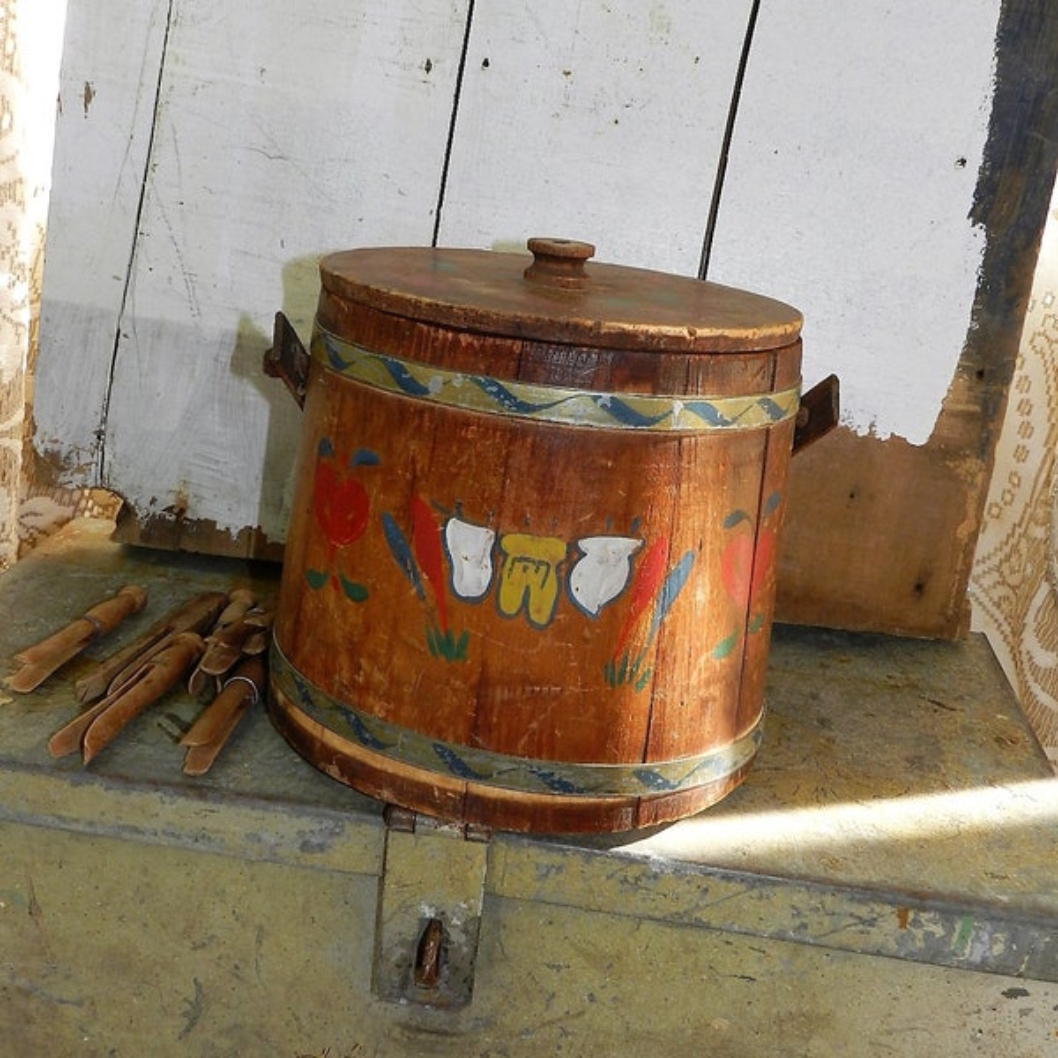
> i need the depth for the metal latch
~1.065 m
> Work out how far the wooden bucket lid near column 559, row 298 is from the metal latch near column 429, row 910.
~0.316 m
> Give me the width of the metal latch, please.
~0.052 m
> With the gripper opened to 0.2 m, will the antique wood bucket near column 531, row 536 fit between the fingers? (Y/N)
N
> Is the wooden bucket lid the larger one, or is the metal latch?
The wooden bucket lid
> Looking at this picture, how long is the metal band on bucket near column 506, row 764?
~0.235 m
